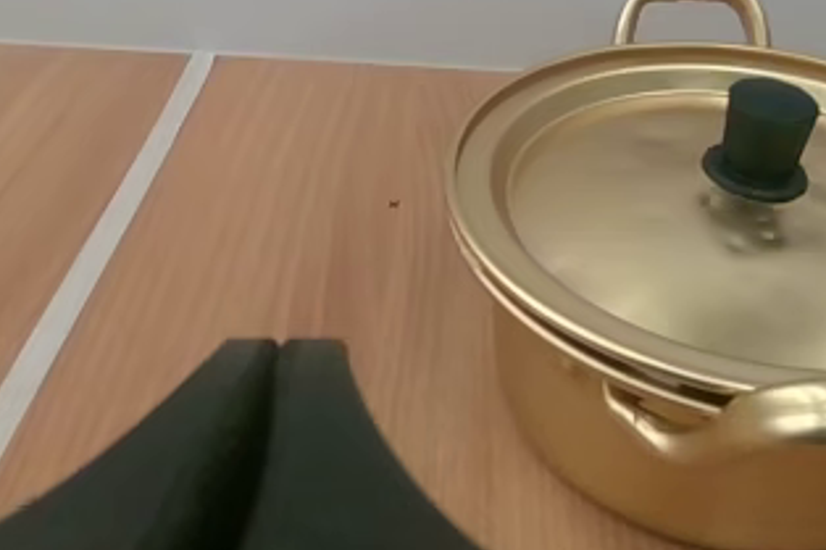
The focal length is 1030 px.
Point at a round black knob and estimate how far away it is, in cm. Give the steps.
Position in the image: (774, 114)
Edge pixels: (748, 199), (778, 79)
Size in pixels = √((778 - 748)² + (199 - 79)²) = 124 px
True size ≈ 3.3 cm
Distance from the camera = focal length × true size / size in pixels = 1030 × 3.3 / 124 = 27.4 cm
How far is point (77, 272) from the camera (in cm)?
36.0
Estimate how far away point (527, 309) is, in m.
0.239
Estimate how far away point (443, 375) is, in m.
0.319
